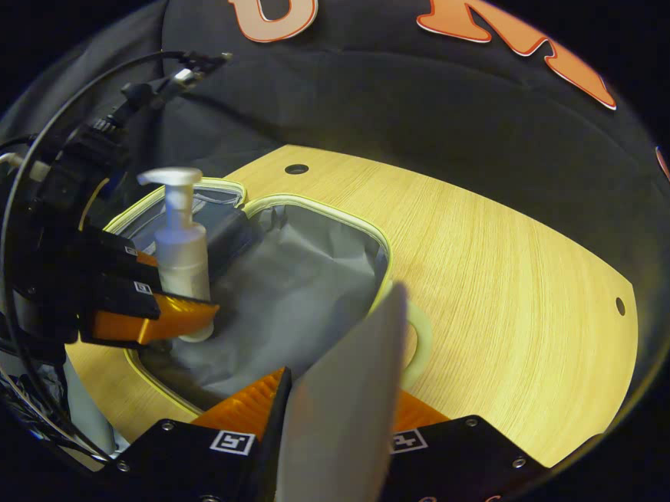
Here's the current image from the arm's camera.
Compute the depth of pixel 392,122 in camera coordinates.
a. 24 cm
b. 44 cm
b. 44 cm
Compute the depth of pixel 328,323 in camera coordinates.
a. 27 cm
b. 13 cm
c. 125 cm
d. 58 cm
a. 27 cm
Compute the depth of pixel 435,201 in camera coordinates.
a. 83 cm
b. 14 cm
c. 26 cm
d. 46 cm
d. 46 cm
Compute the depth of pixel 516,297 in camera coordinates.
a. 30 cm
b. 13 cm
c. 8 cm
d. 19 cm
a. 30 cm
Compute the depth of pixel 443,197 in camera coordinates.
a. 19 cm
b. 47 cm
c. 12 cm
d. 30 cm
b. 47 cm
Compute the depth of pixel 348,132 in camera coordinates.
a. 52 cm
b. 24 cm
a. 52 cm
